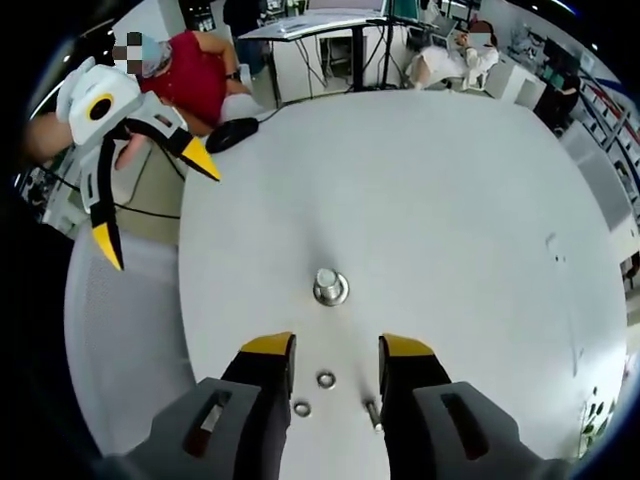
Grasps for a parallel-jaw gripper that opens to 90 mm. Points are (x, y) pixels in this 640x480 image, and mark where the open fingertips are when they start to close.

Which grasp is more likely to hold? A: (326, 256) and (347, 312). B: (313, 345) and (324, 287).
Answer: A

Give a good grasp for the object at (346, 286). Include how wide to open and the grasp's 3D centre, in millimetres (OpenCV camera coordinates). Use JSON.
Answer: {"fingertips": [[326, 315], [333, 258]], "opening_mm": 54, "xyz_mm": [2, 38, 191]}

